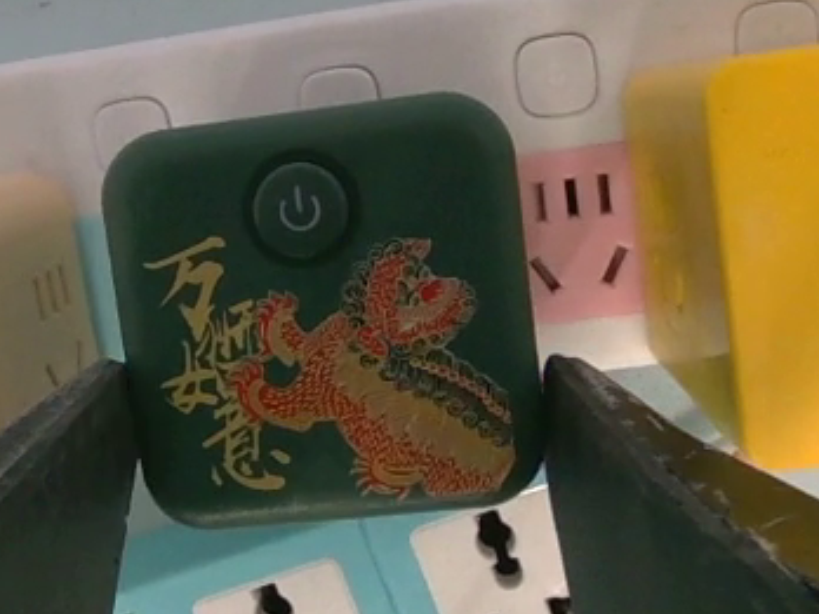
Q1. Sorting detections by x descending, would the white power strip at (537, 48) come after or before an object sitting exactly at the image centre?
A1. before

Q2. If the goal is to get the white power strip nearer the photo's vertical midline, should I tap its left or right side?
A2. right

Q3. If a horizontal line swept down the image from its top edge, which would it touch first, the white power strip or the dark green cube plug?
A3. the white power strip

